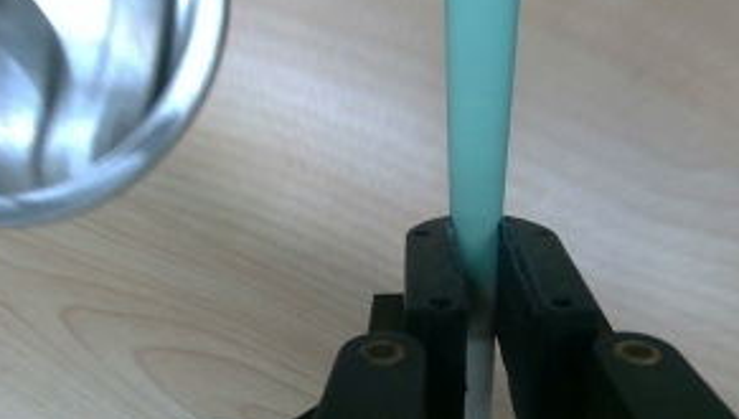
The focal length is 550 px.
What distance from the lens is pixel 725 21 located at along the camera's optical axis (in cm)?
16.4

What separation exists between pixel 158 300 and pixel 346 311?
0.062 metres

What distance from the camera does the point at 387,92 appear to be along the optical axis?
0.588 ft

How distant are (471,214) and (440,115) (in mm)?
85

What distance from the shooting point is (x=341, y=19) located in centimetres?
18.4

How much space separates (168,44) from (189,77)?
13 millimetres

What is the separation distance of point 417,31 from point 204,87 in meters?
0.072

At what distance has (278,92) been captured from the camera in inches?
7.29

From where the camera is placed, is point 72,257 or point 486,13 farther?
point 72,257

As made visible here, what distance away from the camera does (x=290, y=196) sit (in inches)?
7.14

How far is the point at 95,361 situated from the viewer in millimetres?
188

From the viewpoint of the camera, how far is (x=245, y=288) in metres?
0.181

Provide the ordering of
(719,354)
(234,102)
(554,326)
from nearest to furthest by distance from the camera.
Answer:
(554,326), (719,354), (234,102)

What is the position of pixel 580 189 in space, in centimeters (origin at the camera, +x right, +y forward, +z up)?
(6.6, 16.6, 0.6)

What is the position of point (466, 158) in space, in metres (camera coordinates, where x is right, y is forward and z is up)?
(0.016, 0.091, 0.008)

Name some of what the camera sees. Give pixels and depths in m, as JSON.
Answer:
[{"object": "teal handle", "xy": [483, 77], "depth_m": 0.083}]

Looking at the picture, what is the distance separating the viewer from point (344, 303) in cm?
17.6

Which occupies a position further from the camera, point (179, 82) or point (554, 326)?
point (179, 82)
